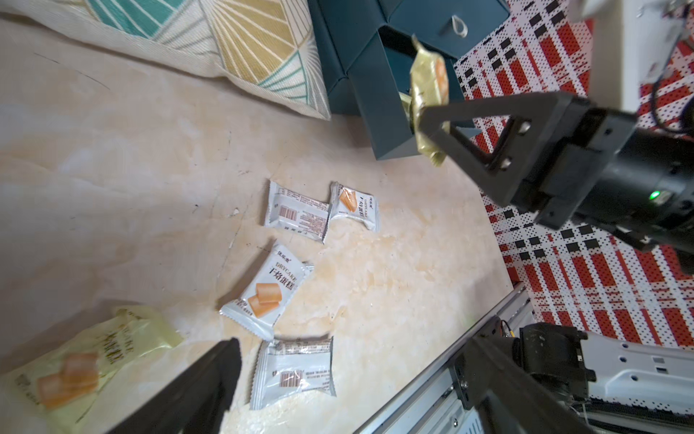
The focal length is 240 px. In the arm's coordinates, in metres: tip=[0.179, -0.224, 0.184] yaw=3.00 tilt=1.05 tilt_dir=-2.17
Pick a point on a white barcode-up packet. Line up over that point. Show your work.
White barcode-up packet: at (295, 364)
Spot straight below the gripper: (233, 340)
Offset right in the image ≈ 0.054 m
Offset up in the image ≈ -0.019 m
Image right, in the arm's axes = (cos(yaw), sin(yaw)) = (cos(3.00), sin(3.00)) = (-0.990, 0.141)
Image up, in the arm's axes = (-sin(yaw), cos(yaw)) = (-0.141, -0.990)
Move = offset right × image right + offset up × image up = 0.054 × (-0.990, 0.141) + (-0.019) × (-0.141, -0.990) = (-0.051, 0.026) m
Target = tip + move = (0.179, -0.224) + (-0.051, 0.026) = (0.128, -0.198) m
Distance to move = √((-0.051)² + 0.026²) = 0.057 m
Lined up already (within 0.02 m)? 0.057 ≥ 0.02, so no
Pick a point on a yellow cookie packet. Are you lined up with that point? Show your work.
Yellow cookie packet: at (61, 382)
Spot straight below the gripper: (233, 340)
Offset right in the image ≈ -0.098 m
Offset up in the image ≈ -0.018 m
Image right, in the arm's axes = (cos(yaw), sin(yaw)) = (cos(3.00), sin(3.00)) = (-0.990, 0.141)
Image up, in the arm's axes = (-sin(yaw), cos(yaw)) = (-0.141, -0.990)
Move = offset right × image right + offset up × image up = -0.098 × (-0.990, 0.141) + (-0.018) × (-0.141, -0.990) = (0.100, 0.004) m
Target = tip + move = (0.179, -0.224) + (0.100, 0.004) = (0.279, -0.220) m
Distance to move = √(0.100² + 0.004²) = 0.100 m
Lined up (within 0.02 m)? 0.100 ≥ 0.02, so no
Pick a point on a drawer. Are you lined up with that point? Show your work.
Drawer: at (418, 17)
Spot straight below the gripper: (233, 340)
Offset right in the image ≈ 0.090 m
Offset up in the image ≈ 0.298 m
Image right, in the arm's axes = (cos(yaw), sin(yaw)) = (cos(3.00), sin(3.00)) = (-0.990, 0.141)
Image up, in the arm's axes = (-sin(yaw), cos(yaw)) = (-0.141, -0.990)
Move = offset right × image right + offset up × image up = 0.090 × (-0.990, 0.141) + 0.298 × (-0.141, -0.990) = (-0.131, -0.282) m
Target = tip + move = (0.179, -0.224) + (-0.131, -0.282) = (0.048, -0.506) m
Distance to move = √((-0.131)² + (-0.282)²) = 0.311 m
Lined up (within 0.02 m)? 0.311 ≥ 0.02, so no
